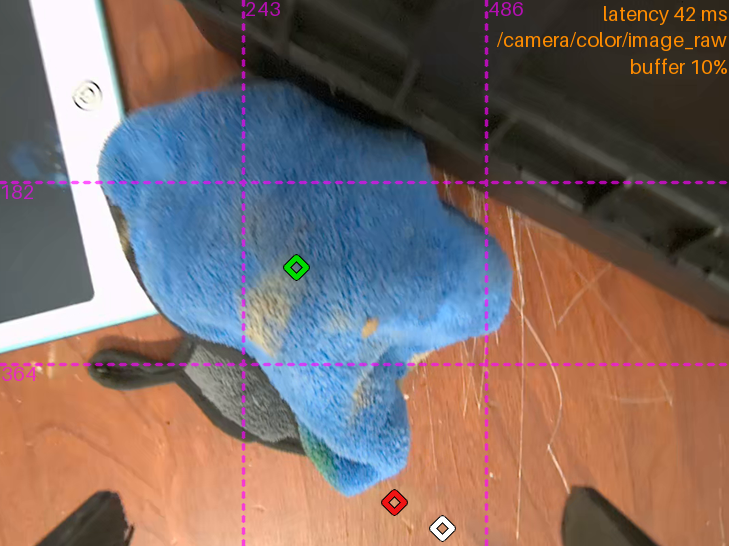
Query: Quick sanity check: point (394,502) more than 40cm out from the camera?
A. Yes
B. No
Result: B
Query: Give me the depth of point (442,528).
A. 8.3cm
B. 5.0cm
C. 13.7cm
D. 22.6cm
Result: D
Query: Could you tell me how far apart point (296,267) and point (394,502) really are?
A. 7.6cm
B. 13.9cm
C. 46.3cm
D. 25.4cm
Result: B
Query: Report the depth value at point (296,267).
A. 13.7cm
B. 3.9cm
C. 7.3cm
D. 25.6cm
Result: A
